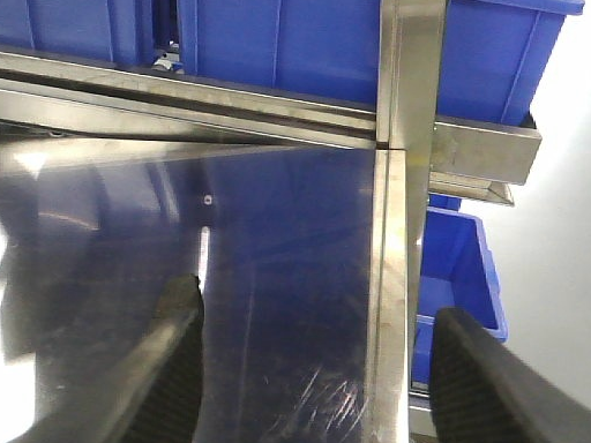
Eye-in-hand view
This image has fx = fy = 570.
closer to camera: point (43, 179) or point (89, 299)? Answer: Point (89, 299)
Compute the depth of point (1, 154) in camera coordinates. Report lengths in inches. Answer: Around 26.7 inches
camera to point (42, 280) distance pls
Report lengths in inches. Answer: Around 19.2 inches
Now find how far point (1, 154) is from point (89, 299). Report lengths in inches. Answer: Around 12.1 inches
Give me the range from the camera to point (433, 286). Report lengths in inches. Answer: Around 53.4 inches
